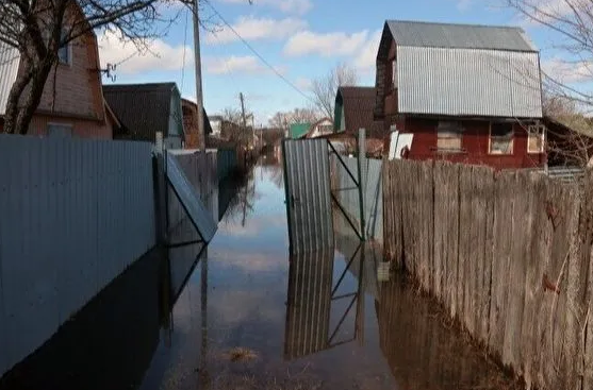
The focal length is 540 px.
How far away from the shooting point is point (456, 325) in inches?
228

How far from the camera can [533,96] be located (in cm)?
2575

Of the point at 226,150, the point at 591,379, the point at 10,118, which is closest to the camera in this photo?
the point at 591,379

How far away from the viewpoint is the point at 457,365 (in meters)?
4.83

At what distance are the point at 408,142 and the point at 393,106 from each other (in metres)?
4.72

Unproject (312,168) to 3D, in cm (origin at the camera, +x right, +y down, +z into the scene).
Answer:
(30, -50, 1026)

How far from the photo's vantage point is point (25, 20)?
662 cm

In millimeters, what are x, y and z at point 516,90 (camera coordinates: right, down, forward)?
(10596, -5017, 26144)

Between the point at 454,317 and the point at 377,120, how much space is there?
91.0ft

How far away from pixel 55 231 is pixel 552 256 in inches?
169

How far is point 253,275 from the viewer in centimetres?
848

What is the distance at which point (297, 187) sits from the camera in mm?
9969

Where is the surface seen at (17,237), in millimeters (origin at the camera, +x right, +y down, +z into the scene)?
(-2242, 342, 4335)

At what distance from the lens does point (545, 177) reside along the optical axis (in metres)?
3.98

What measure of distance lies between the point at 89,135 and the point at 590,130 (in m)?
15.6

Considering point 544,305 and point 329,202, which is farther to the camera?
point 329,202

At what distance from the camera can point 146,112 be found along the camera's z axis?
33.9 m

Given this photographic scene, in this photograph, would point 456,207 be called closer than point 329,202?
Yes

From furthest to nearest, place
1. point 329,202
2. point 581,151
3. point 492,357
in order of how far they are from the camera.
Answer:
point 329,202 → point 581,151 → point 492,357

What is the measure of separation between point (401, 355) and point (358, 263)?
426 centimetres

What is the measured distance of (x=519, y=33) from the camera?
1078 inches

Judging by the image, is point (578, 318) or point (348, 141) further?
point (348, 141)

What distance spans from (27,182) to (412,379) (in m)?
3.67
